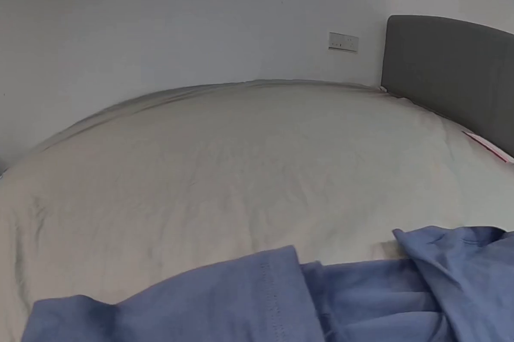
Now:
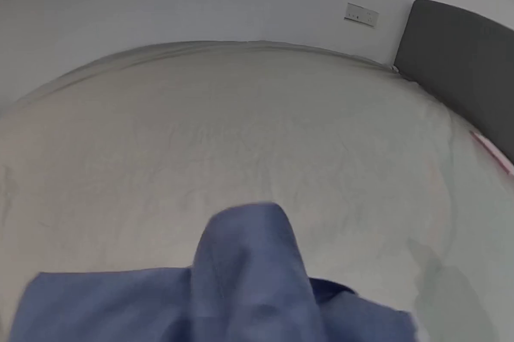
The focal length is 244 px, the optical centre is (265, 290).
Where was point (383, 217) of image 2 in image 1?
[403, 204]
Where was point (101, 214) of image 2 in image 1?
[142, 220]
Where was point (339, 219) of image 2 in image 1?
[365, 208]
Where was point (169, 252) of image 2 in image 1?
[217, 245]
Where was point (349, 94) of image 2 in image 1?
[348, 113]
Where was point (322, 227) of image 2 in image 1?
[352, 215]
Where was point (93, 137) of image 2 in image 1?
[121, 164]
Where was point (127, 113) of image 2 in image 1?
[150, 144]
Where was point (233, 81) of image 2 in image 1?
[242, 112]
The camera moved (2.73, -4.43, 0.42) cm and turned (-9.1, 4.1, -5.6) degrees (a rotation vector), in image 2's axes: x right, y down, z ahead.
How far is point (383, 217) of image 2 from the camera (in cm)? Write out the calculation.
In image 1: (403, 204)
Lens distortion: too large to triangulate
Depth by eye: about 22.6 cm
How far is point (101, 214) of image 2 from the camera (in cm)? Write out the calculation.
In image 1: (142, 220)
Lens distortion: too large to triangulate
Depth by eye: about 19.3 cm
